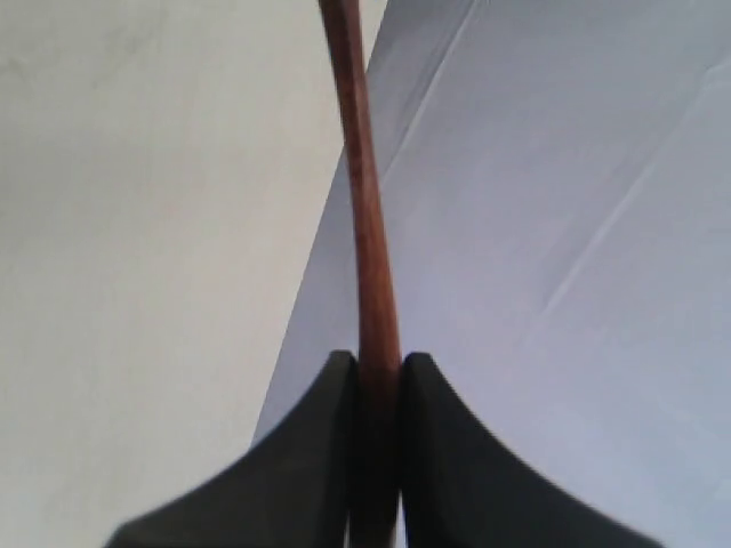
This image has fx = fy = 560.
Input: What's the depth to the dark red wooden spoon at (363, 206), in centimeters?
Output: Close to 11.1cm.
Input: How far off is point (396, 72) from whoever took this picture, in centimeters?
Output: About 71.7cm from the camera.
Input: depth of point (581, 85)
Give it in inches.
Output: 24.3in or so.
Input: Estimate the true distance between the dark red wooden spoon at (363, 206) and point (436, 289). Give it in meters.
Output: roughly 0.626m
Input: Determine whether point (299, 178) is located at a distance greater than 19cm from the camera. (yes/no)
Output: yes
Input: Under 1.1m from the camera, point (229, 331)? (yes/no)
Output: yes
